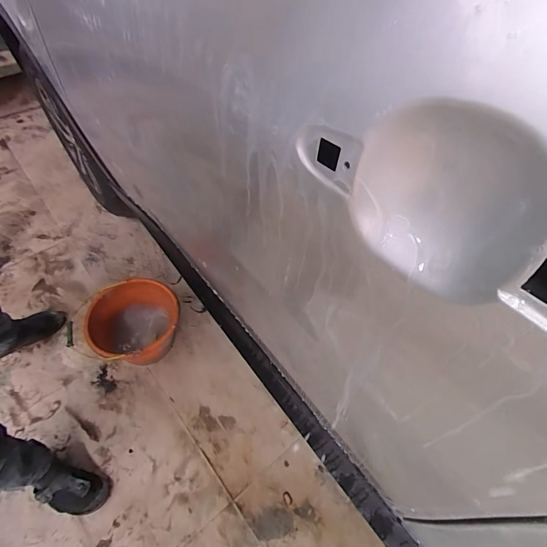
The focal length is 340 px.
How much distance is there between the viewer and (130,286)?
3.838 feet

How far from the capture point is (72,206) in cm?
171.9

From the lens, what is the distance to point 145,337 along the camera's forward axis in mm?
1181

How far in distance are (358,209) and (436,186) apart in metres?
0.05

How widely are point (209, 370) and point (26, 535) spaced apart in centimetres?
64.7

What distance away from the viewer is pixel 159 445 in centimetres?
108.1

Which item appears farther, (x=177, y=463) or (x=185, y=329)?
(x=185, y=329)

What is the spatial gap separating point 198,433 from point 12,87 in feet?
7.77

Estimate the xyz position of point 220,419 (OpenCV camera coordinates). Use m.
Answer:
(-0.179, 0.491, 1.134)

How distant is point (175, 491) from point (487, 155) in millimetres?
1177

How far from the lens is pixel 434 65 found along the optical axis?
171mm

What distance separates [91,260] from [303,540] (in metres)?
1.32

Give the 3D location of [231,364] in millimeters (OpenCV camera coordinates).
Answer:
(-155, 336, 1243)

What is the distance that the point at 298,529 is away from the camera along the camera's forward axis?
3.223ft

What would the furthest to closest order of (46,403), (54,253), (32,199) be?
1. (32,199)
2. (54,253)
3. (46,403)

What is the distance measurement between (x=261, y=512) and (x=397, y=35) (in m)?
1.18

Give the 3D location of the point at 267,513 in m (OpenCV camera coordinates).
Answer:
(-0.017, 0.714, 1.000)

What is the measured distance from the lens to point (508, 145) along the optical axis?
16.1cm

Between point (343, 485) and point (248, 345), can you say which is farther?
point (248, 345)

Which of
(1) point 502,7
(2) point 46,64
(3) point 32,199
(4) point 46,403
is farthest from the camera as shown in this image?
(3) point 32,199

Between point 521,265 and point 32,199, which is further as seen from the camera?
point 32,199

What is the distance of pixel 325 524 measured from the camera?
992mm

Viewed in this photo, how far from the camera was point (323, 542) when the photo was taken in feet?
3.18
